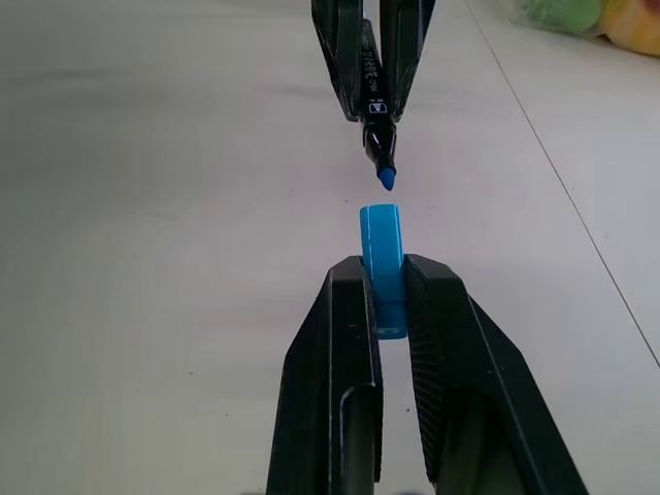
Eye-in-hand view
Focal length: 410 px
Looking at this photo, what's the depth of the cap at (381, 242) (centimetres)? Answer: 9.8 centimetres.
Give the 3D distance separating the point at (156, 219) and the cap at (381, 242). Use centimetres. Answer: 15.6 centimetres.
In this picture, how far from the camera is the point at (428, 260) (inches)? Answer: 3.7 inches.
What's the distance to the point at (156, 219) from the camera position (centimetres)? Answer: 21.4 centimetres.
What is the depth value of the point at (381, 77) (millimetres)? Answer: 143 millimetres.
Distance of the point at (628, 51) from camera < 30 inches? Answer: Yes.
